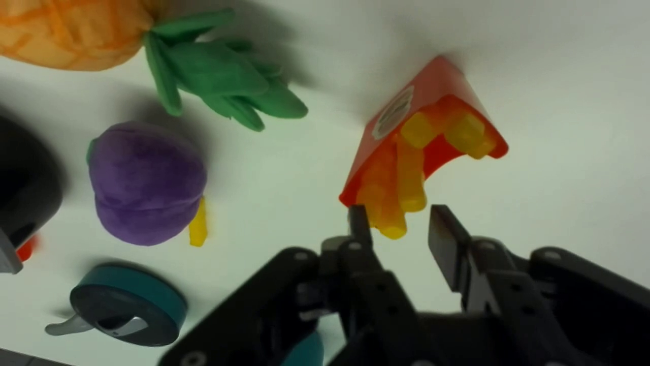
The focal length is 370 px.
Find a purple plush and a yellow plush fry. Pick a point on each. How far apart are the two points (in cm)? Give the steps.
Purple plush: at (148, 168), depth ≈ 21.2 cm
Yellow plush fry: at (197, 235), depth ≈ 30.2 cm
Offset in the image plane ≈ 5.1 cm
Depth offset = 30.2 − 21.2 = 9.0 cm
Straight-line distance = √(offset in the image plane² + depth offset²) = √(5.1² + 9.0²) = 10.3 cm
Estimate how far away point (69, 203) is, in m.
0.31
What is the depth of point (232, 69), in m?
0.17
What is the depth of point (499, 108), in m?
0.21
